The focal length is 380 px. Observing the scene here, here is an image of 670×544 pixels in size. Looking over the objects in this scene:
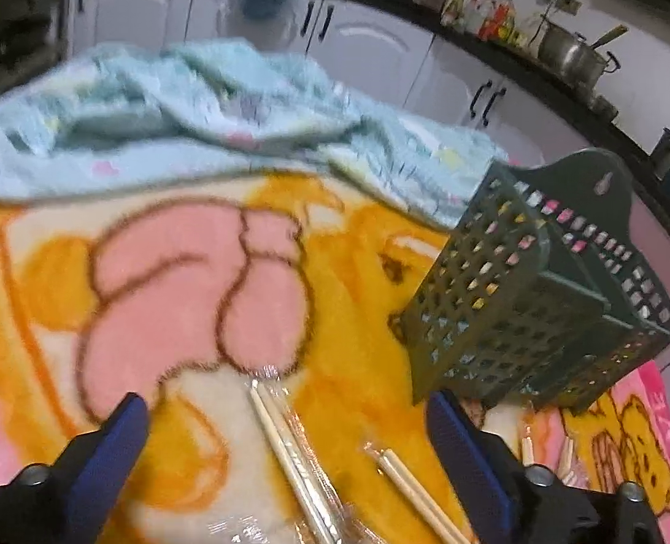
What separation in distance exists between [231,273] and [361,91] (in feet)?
4.124

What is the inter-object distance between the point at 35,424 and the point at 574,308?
26.2 centimetres

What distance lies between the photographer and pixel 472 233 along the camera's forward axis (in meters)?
0.195

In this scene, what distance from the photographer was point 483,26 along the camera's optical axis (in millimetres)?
1276

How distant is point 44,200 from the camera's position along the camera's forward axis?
0.208 meters

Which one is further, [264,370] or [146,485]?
[264,370]

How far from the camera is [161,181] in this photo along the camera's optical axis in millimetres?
258

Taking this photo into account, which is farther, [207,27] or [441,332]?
[207,27]

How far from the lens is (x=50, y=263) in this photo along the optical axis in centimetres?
18.1

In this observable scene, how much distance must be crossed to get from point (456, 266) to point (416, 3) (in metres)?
1.719

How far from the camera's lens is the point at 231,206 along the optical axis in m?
0.269

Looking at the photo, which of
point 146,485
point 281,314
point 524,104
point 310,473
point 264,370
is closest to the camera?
point 146,485

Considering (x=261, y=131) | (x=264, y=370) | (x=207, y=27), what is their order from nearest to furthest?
(x=264, y=370) < (x=261, y=131) < (x=207, y=27)

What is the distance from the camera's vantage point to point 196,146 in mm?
293

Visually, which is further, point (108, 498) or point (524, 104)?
point (524, 104)

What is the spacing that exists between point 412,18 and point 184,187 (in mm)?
1231

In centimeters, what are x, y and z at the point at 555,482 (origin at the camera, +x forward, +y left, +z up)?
(6.7, -5.3, -4.6)

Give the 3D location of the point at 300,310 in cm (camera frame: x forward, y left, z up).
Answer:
(22.5, 2.1, -2.3)

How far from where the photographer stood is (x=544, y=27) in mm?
1183

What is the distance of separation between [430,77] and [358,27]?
11.98 inches

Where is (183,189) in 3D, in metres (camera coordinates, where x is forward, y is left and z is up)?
(0.265, 0.113, 0.065)

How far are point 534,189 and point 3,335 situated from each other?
1.005 ft

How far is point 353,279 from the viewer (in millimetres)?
261
